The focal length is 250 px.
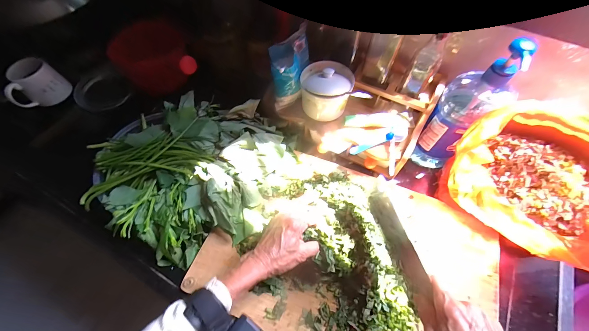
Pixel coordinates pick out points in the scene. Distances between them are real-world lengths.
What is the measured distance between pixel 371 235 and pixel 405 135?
0.687 ft

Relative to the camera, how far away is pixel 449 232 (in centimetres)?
47.7

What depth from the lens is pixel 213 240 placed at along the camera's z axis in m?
0.464

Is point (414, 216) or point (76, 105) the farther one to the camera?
point (76, 105)

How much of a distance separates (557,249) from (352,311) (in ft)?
1.062

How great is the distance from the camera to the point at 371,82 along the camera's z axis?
0.533 metres

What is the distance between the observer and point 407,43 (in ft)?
1.559

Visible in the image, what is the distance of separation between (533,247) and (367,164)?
28.3 cm

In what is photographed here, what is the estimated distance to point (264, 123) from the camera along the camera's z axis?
1.791 ft

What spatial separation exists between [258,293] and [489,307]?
376 millimetres

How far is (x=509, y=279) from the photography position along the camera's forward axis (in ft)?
1.463

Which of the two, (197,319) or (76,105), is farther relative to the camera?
(76,105)

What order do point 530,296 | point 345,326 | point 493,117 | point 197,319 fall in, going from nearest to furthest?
point 197,319 → point 493,117 → point 345,326 → point 530,296

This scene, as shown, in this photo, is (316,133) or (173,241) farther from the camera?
(316,133)

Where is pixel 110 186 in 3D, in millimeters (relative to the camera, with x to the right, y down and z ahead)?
(-334, 39, 459)

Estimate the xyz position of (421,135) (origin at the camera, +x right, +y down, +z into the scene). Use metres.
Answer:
(0.257, -0.061, 0.509)

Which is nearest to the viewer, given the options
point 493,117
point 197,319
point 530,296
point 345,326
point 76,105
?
point 197,319

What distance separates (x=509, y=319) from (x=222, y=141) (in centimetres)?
57.5

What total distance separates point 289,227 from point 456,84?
0.374 m

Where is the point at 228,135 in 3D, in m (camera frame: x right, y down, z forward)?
(-0.121, -0.054, 0.460)

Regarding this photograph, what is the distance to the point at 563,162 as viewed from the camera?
435mm

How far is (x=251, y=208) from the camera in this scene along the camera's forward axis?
47.6cm

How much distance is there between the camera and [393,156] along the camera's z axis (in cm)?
47.5
